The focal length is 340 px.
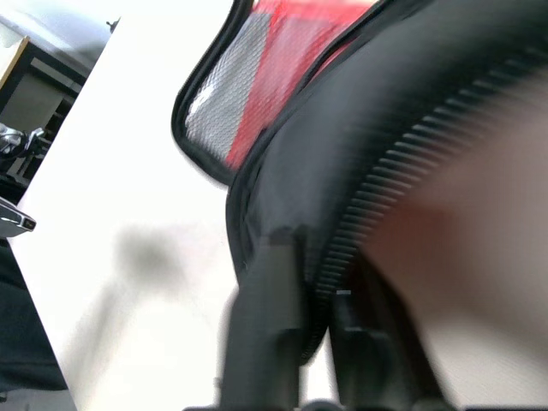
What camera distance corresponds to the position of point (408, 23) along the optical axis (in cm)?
6.8

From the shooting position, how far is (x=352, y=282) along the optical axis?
0.069 meters

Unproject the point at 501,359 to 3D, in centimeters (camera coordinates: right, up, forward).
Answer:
(7.2, -4.8, 10.4)

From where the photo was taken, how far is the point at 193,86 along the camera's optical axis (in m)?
0.250

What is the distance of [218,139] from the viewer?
218mm

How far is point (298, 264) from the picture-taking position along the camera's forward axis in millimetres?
68

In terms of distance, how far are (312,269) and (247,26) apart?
0.696 ft

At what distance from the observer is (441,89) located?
0.058 m

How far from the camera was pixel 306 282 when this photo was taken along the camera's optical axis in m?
0.069

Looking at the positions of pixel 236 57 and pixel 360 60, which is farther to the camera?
pixel 236 57

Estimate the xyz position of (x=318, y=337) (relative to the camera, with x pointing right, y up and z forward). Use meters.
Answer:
(0.010, -0.028, 0.070)

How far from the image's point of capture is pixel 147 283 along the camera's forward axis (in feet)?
0.825

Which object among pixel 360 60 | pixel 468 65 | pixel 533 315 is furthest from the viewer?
pixel 533 315

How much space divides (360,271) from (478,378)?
72 mm

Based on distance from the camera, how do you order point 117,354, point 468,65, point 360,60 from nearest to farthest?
1. point 468,65
2. point 360,60
3. point 117,354

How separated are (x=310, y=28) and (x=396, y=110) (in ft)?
0.520

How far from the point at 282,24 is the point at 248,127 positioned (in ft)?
0.223

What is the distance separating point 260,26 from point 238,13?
4.5 centimetres

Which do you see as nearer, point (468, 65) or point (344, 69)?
point (468, 65)

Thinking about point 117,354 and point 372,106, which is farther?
point 117,354

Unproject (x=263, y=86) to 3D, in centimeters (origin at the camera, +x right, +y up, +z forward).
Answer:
(-0.4, 7.3, 20.7)

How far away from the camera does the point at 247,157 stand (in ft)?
0.564
